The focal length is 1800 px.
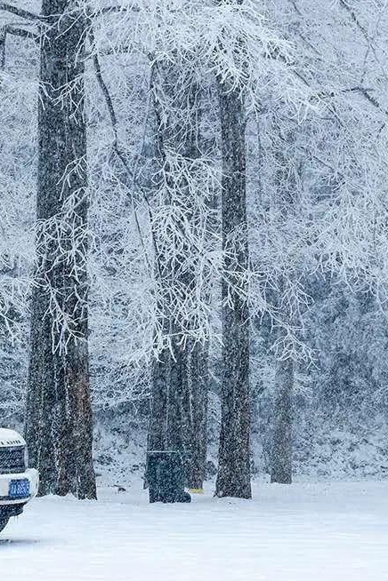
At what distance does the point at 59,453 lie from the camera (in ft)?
74.0

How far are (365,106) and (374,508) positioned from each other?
226 inches

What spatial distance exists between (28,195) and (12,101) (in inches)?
128

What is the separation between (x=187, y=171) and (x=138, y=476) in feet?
71.8

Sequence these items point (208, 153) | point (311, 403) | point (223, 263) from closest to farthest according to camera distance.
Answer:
point (223, 263), point (208, 153), point (311, 403)

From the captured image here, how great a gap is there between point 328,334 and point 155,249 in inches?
935

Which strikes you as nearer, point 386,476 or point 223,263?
point 223,263

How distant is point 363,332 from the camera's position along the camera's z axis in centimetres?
4544

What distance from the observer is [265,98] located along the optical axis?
80.4 ft

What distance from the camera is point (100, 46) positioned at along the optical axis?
22522mm

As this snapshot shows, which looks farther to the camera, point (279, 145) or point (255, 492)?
point (255, 492)

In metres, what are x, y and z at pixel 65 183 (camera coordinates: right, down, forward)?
(-1.60, -1.33, 22.30)

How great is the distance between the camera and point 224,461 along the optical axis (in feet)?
80.8

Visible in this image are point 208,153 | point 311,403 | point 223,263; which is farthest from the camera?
point 311,403

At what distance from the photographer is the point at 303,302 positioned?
38.7 meters

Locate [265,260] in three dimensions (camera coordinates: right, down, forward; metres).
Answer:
(1.06, -0.44, 26.68)

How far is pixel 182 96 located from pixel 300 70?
1.92 meters

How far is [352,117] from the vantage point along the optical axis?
78.7 ft

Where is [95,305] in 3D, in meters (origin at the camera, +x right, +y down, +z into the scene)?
(-1.38, 0.21, 25.20)

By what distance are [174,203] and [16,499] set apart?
246 inches

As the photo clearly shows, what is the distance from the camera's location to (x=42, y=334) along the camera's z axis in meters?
22.7

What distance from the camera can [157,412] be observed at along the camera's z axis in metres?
27.2

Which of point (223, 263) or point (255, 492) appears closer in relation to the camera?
point (223, 263)
